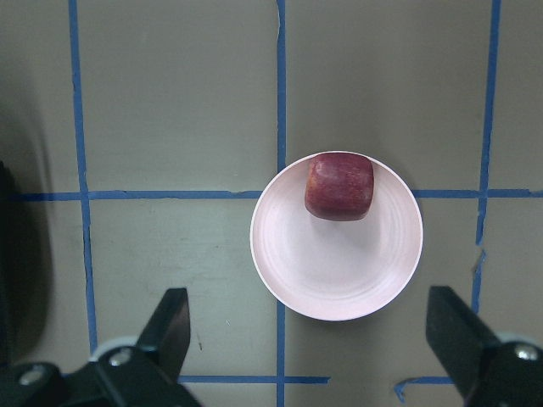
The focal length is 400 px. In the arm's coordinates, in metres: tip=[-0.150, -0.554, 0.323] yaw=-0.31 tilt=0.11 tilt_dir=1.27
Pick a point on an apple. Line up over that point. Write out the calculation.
Apple: pixel (340, 178)
Where the gripper would land: (294, 209)
Gap right in the image ~ 0.044 m
Gap up in the image ~ 0.038 m
Image right, in the arm's axes = (cos(yaw), sin(yaw)) = (cos(-0.31), sin(-0.31)) = (0.952, -0.305)
Image up, in the arm's axes = (-sin(yaw), cos(yaw)) = (0.305, 0.952)
Move = gap right * image right + gap up * image up = 0.044 * (0.952, -0.305) + 0.038 * (0.305, 0.952) = (0.053, 0.023) m
Target = tip + move = (-0.150, -0.554) + (0.053, 0.023) = (-0.097, -0.531) m
Distance to move = sqrt(0.053**2 + 0.023**2) = 0.058 m
Lined up before the move (within 0.02 m)? 0.058 >= 0.02, so no
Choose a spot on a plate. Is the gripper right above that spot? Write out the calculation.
Plate: pixel (333, 270)
Where the gripper would land: (294, 209)
Gap right in the image ~ 0.045 m
Gap up in the image ~ -0.075 m
Image right, in the arm's axes = (cos(yaw), sin(yaw)) = (cos(-0.31), sin(-0.31)) = (0.952, -0.305)
Image up, in the arm's axes = (-sin(yaw), cos(yaw)) = (0.305, 0.952)
Move = gap right * image right + gap up * image up = 0.045 * (0.952, -0.305) + (-0.075) * (0.305, 0.952) = (0.020, -0.085) m
Target = tip + move = (-0.150, -0.554) + (0.020, -0.085) = (-0.130, -0.639) m
Distance to move = sqrt(0.020**2 + (-0.085)**2) = 0.087 m
Lined up (within 0.02 m)? 0.087 >= 0.02, so no
